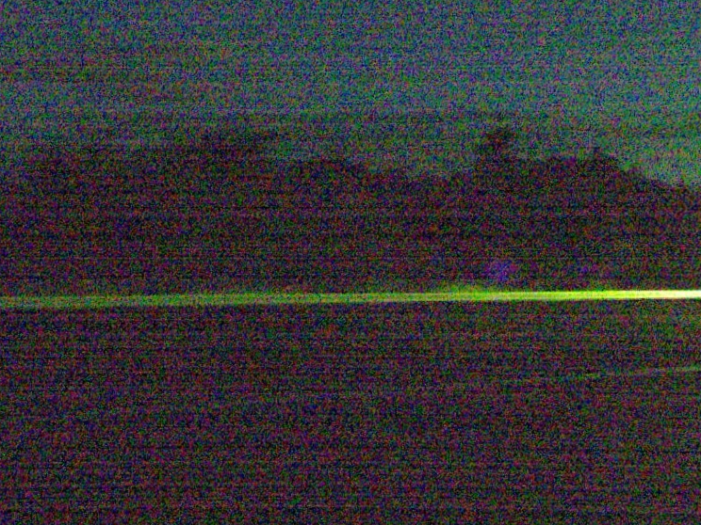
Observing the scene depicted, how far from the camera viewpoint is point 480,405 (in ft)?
30.2

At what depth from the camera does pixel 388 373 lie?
11304 millimetres

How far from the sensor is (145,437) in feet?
23.2

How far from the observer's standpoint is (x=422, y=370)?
11.8 metres

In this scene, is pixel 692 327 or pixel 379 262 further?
pixel 379 262

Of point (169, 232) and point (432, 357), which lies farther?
point (169, 232)

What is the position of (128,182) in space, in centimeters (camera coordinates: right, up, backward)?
(-826, 284, -3375)

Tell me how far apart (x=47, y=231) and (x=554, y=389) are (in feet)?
85.9

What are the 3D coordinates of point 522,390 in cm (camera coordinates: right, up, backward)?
(181, -132, -1020)

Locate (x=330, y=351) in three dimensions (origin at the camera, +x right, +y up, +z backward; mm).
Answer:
(-281, -1113, -12134)

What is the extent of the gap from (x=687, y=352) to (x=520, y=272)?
103ft

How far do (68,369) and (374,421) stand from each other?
381cm

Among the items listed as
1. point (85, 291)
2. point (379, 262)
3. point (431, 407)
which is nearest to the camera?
point (431, 407)

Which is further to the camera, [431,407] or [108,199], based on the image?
[108,199]

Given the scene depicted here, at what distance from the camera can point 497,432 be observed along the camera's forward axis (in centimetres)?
787

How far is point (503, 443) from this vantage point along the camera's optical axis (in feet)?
24.1

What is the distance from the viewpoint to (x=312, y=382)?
1052cm

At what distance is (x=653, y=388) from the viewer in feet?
35.7

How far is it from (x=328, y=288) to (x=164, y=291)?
7271 mm

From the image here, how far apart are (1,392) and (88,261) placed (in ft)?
78.0

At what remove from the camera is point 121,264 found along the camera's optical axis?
33627 mm

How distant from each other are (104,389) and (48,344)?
3.31 feet

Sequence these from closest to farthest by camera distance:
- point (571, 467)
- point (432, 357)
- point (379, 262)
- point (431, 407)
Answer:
point (571, 467), point (431, 407), point (432, 357), point (379, 262)
